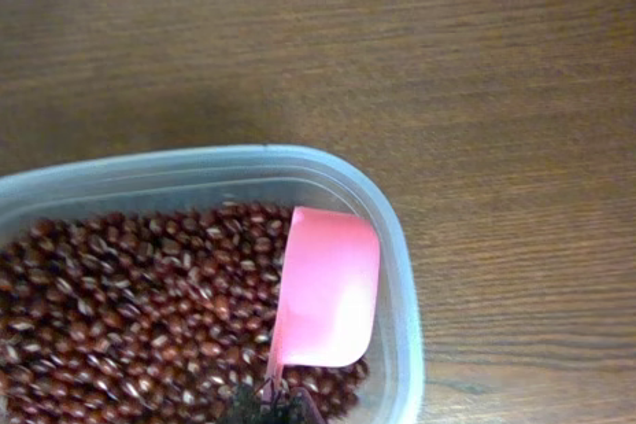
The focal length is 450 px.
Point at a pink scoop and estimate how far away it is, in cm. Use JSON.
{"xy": [324, 327], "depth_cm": 11.0}
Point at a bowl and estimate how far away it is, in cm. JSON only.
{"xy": [167, 180], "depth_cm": 15.3}
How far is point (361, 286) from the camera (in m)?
0.113
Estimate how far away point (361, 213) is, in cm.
15.4
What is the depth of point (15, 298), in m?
0.161
